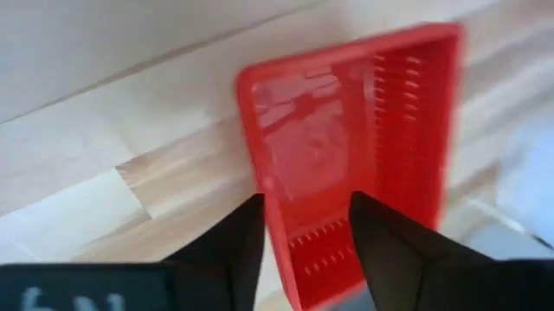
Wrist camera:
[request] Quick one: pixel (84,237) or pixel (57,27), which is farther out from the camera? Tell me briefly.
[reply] My answer is pixel (84,237).
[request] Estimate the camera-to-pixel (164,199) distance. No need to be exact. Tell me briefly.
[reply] Around 19 centimeters.
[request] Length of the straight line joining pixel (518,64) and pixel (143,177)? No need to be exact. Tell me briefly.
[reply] Estimated: 35 centimeters.
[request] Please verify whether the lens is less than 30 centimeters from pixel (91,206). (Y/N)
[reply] Y
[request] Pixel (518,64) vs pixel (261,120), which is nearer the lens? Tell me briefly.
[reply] Pixel (261,120).
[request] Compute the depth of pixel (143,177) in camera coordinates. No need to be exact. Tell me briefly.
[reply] It's about 18 centimeters away.
